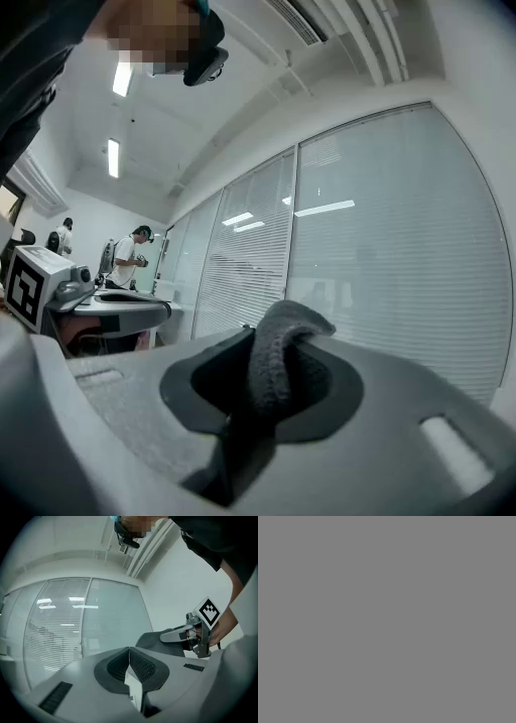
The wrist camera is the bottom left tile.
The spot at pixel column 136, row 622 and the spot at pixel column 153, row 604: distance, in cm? Approx. 63.7 cm
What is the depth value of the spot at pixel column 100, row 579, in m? Approx. 1.070 m
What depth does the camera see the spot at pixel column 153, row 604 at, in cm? Approx. 129.6 cm
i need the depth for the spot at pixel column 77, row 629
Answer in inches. Approx. 24.3 in
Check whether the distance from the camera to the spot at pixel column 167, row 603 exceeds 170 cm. No
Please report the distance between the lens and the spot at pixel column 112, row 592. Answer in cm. Approx. 106.4 cm
